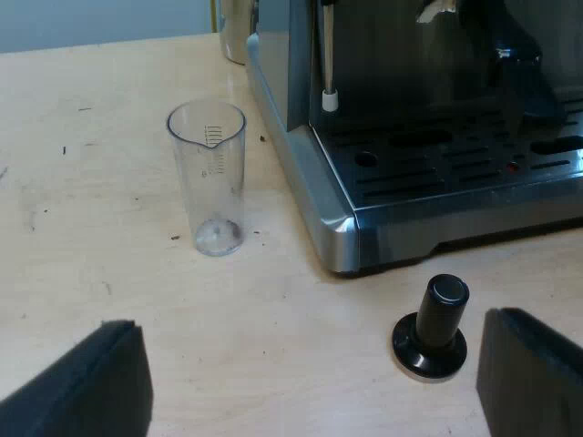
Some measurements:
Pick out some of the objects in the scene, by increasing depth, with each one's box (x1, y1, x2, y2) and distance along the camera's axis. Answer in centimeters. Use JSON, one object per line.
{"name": "black coffee tamper", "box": [393, 274, 469, 379], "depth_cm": 35.3}
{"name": "clear plastic measuring cup", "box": [168, 100, 246, 257], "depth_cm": 39.6}
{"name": "silver espresso machine", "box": [247, 0, 583, 273], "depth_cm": 46.1}
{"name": "stainless steel pitcher", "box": [217, 0, 259, 65], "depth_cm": 60.4}

